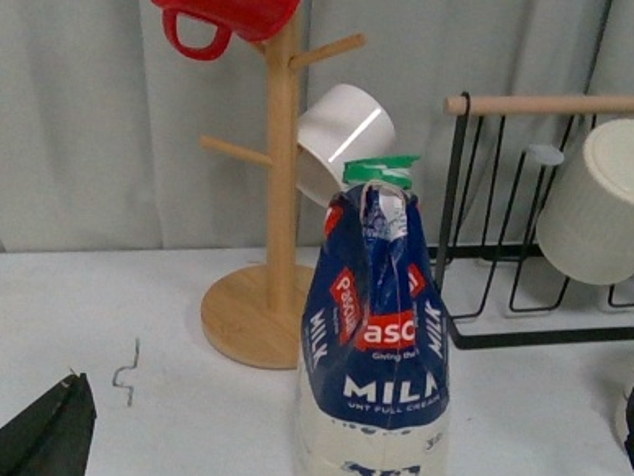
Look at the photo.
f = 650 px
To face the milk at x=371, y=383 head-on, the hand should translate three centimetres to the right and twelve centimetres down.
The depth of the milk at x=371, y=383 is twenty-seven centimetres.
